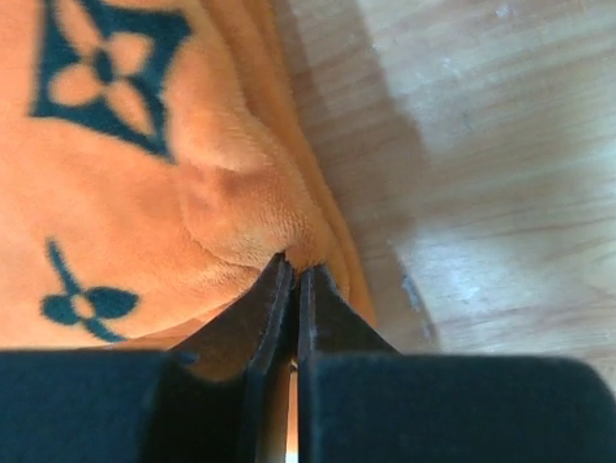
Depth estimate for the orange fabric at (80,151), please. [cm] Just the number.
19.5

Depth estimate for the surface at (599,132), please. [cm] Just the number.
12.4

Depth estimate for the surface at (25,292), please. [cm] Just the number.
23.2

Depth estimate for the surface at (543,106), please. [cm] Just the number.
12.8

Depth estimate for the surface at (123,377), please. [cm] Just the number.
3.4

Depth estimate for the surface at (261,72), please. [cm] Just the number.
15.2

